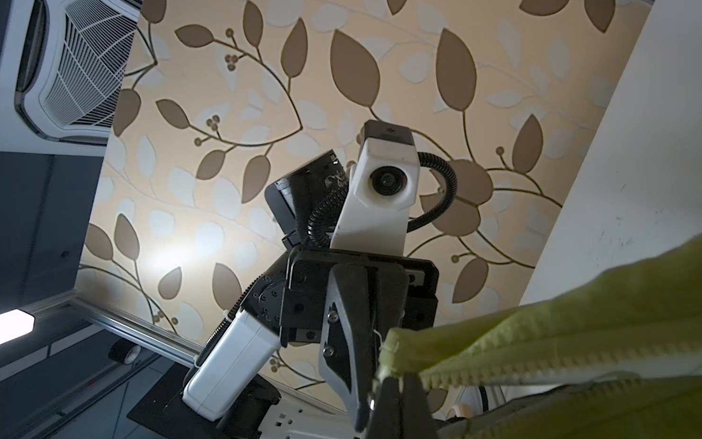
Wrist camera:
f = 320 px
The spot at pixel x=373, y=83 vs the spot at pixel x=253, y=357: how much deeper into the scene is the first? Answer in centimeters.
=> 26.9
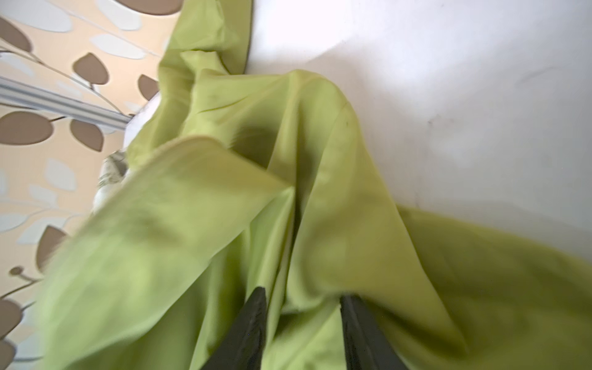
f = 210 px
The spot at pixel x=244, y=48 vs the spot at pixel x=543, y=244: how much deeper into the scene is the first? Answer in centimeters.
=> 14.7
